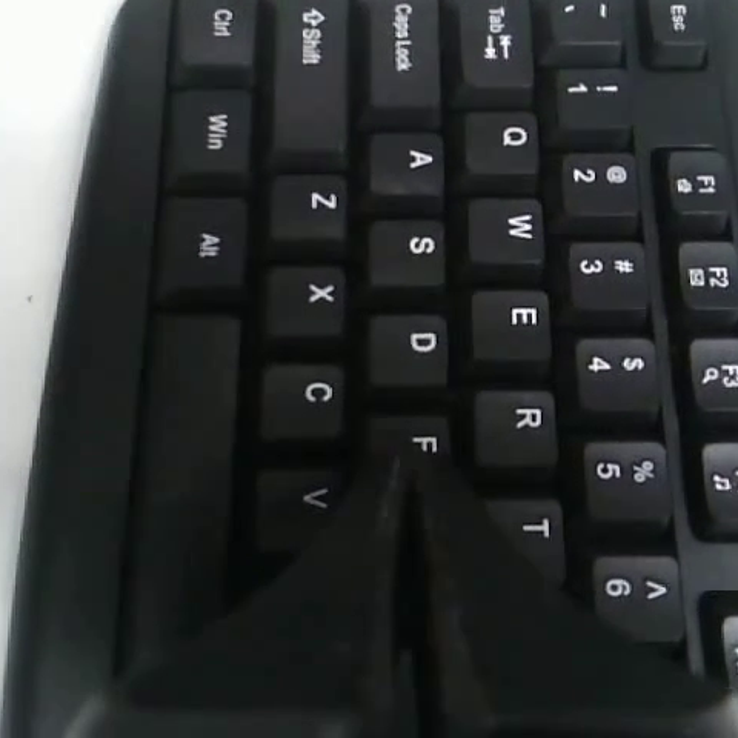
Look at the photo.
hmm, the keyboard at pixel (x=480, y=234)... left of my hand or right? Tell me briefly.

Right.

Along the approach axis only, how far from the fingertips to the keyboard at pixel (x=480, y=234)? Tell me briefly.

The keyboard at pixel (x=480, y=234): 4.3 centimetres.

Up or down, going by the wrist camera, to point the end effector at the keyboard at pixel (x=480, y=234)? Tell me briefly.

Up.

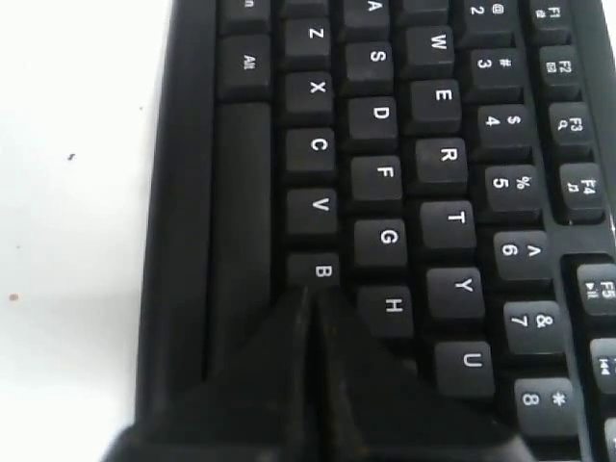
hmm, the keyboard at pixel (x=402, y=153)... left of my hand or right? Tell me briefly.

Right.

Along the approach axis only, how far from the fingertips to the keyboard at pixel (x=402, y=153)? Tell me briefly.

The keyboard at pixel (x=402, y=153): 3.9 centimetres.

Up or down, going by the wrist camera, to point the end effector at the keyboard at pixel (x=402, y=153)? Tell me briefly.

Up.

